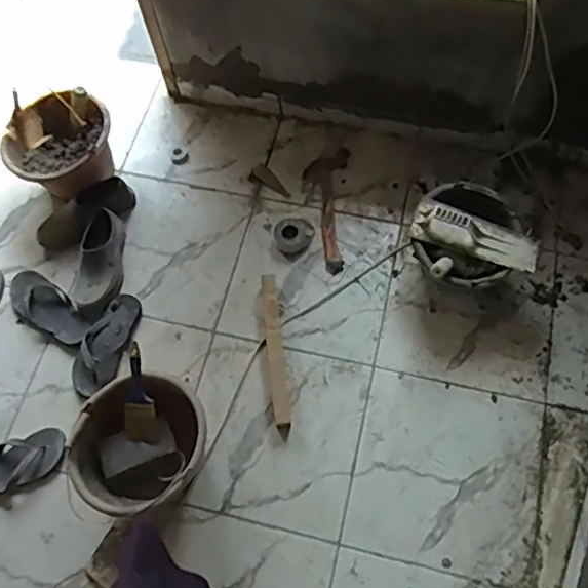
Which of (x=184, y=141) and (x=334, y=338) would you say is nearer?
(x=334, y=338)

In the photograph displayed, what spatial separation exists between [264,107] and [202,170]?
26.4 cm

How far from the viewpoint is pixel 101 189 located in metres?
1.63

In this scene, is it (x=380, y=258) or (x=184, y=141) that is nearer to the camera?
(x=380, y=258)

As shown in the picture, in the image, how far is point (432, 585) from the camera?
4.318 ft

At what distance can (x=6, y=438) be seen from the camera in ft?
4.89

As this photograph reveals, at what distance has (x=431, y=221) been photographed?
143.6 centimetres

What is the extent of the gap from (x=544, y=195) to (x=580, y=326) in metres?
0.37

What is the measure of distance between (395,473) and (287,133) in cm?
98.6

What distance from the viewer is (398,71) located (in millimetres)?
1554

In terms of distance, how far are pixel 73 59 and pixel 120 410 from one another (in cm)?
125.7

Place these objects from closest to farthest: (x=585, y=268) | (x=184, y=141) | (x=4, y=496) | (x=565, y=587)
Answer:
(x=565, y=587)
(x=4, y=496)
(x=585, y=268)
(x=184, y=141)

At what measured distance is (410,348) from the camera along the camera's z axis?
4.989ft

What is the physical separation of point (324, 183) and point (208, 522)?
3.037 feet

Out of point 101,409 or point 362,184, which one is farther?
point 362,184

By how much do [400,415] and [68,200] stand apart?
1004mm

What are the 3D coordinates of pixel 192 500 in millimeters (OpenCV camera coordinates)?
(-227, 461, 1418)

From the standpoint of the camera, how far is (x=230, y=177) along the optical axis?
5.781 ft

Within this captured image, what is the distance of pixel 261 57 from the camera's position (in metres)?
1.61

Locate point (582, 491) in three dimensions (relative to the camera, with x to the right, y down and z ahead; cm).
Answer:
(62.9, 42.8, 136.8)

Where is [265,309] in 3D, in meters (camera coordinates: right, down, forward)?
(-0.070, 0.037, 1.533)

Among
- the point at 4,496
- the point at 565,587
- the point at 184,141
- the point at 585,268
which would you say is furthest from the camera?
the point at 184,141

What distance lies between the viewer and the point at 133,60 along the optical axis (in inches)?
78.21
